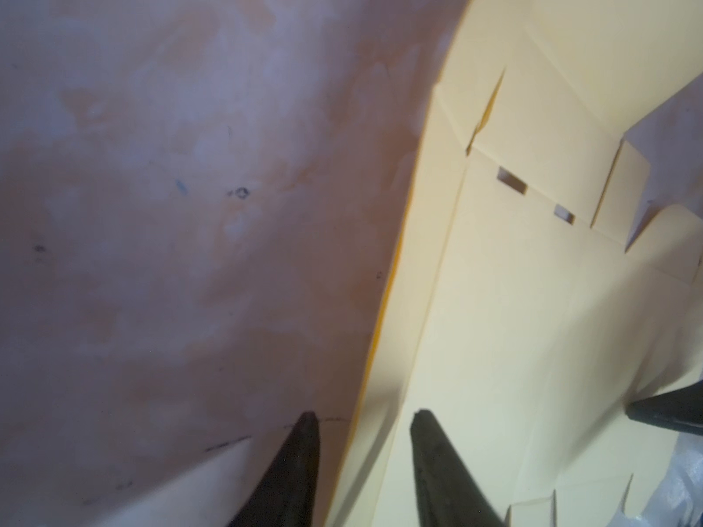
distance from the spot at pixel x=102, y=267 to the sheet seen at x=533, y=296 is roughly 15.2 cm
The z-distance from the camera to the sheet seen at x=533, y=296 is 12.7 cm.
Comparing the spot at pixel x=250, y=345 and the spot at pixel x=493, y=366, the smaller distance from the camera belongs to the spot at pixel x=250, y=345.
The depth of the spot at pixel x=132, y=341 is 8.3 cm.
